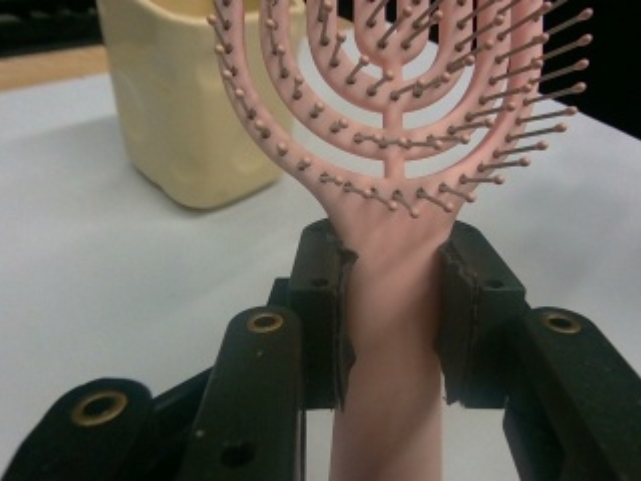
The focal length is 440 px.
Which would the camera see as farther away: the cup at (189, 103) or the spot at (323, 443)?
The cup at (189, 103)
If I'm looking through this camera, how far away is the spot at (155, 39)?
19.6 cm
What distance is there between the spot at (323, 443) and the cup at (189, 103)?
16.3 cm
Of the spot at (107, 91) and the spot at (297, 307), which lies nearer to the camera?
The spot at (297, 307)
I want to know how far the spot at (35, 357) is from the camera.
18.6 cm
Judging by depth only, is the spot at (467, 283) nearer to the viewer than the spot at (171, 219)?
Yes
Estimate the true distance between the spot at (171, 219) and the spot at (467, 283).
21.4 cm
